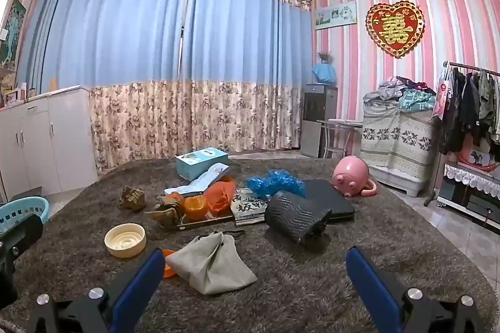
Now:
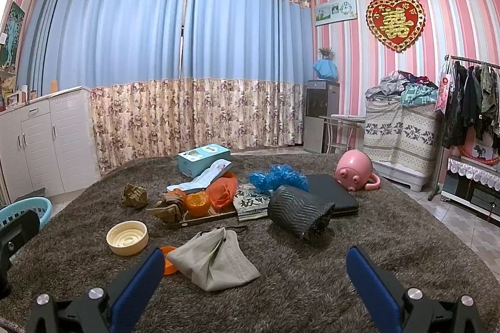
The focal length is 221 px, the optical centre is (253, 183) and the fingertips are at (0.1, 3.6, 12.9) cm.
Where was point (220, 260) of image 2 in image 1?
[217, 264]
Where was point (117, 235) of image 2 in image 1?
[115, 237]
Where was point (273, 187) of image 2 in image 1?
[271, 192]
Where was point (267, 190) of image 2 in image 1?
[265, 195]
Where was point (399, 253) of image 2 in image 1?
[394, 259]
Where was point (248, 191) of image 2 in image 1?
[246, 196]
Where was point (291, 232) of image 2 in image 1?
[288, 237]
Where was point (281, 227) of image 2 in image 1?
[278, 232]
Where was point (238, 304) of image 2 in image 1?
[236, 308]
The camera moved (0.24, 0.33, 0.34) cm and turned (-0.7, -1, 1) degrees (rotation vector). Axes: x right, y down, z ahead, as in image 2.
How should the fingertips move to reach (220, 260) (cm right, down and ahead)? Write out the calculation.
Same point in image 1: (217, 264)
Lens distortion: small
Without the rotation = (217, 264) rotated by (0.7, 1, -1) degrees = (222, 261)
Shift in x = 222 − 220 = 2 px, too small to triangulate
Estimated depth ≈ 21.9 cm
Right of the camera ≈ -3.5 cm
Down from the camera ≈ 8.1 cm
Offset = (right, down, depth) − fingertips = (-3.5, 8.1, 21.9) − (0.1, 3.6, 12.9) = (-3.6, 4.5, 9.0) cm
Between the fingers? no
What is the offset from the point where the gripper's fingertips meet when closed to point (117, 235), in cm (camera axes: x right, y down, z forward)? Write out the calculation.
Same point in image 1: (115, 237)
Lens distortion: too large to triangulate
Estimated depth ≈ 25.9 cm
Right of the camera ≈ -19.1 cm
Down from the camera ≈ 7.3 cm
Offset = (right, down, depth) − fingertips = (-19.1, 7.3, 25.9) − (0.1, 3.6, 12.9) = (-19.2, 3.7, 13.0) cm
Between the fingers? no
